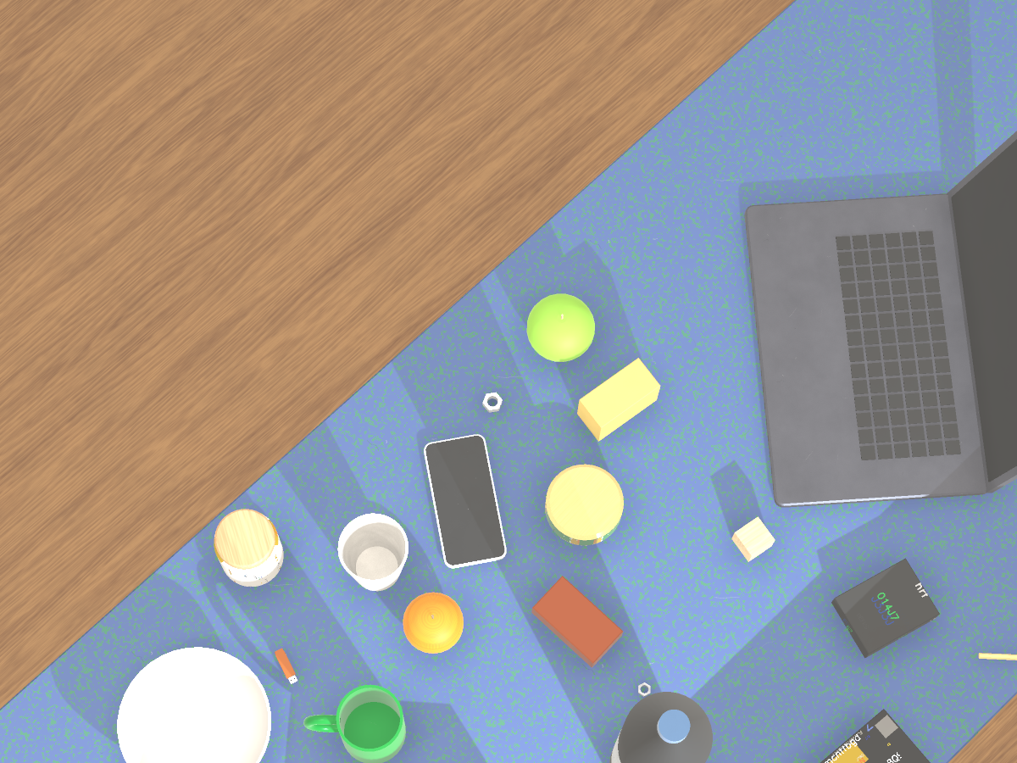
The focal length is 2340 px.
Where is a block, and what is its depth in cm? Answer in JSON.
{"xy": [577, 621], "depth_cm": 251.6}
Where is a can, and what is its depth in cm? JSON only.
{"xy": [584, 504], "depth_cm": 254.8}
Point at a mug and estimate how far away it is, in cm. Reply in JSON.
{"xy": [365, 724], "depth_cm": 250.8}
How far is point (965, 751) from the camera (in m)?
3.27
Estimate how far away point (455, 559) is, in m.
2.56
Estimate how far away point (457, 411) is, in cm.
261.2
